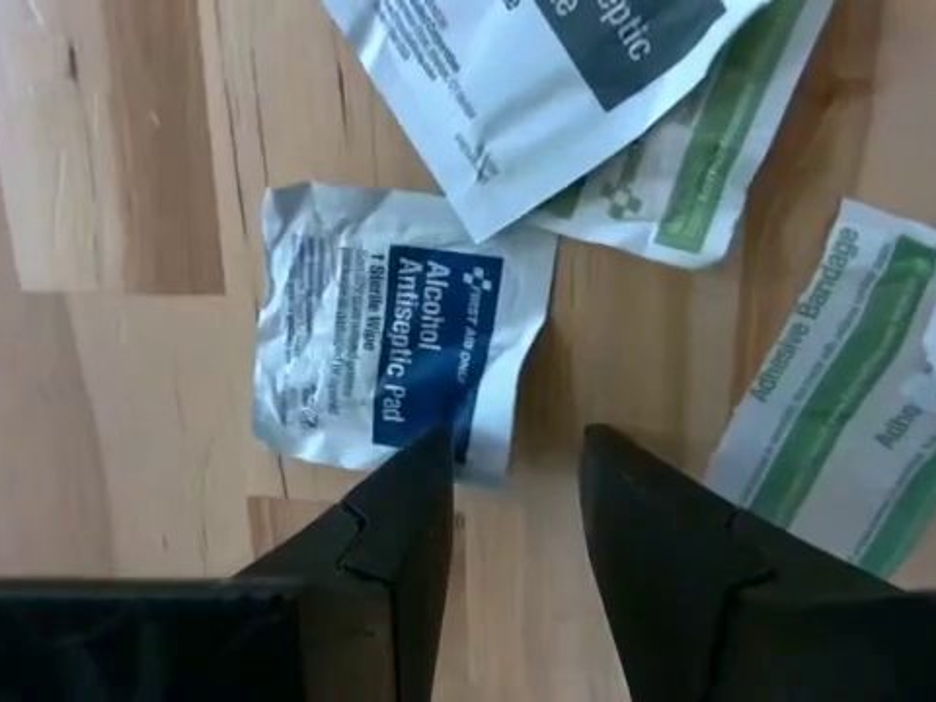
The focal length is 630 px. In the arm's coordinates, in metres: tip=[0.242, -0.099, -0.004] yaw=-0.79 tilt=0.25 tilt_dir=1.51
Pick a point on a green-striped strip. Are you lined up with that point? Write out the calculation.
Green-striped strip: at (868, 351)
Where the gripper would land: (520, 466)
Gap right in the image ≈ 0.051 m
Gap up in the image ≈ 0.023 m
Image right, in the arm's axes = (cos(yaw), sin(yaw)) = (cos(-0.79), sin(-0.79)) = (0.704, -0.710)
Image up, in the arm's axes = (-sin(yaw), cos(yaw)) = (0.710, 0.704)
Move = gap right × image right + gap up × image up = 0.051 × (0.704, -0.710) + 0.023 × (0.710, 0.704) = (0.052, -0.020) m
Goal = tip + move = (0.242, -0.099) + (0.052, -0.020) = (0.294, -0.119) m
Distance to move = √(0.052² + (-0.020)²) = 0.056 m
Lined up (within 0.02 m)? 0.056 ≥ 0.02, so no
